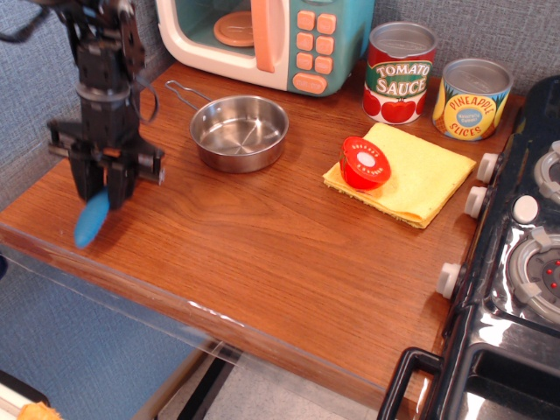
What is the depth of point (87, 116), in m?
0.418
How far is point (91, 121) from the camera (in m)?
0.420
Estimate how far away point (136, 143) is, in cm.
43.8
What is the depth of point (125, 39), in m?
0.376
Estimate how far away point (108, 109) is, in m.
0.409
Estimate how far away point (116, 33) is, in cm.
41.1
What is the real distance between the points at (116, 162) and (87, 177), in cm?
3.6
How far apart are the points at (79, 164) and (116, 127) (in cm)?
5.1
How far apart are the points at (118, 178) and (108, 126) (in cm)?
4.6
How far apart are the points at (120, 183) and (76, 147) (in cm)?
4.7
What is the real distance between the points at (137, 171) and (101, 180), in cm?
5.8
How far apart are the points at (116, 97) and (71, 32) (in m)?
0.054
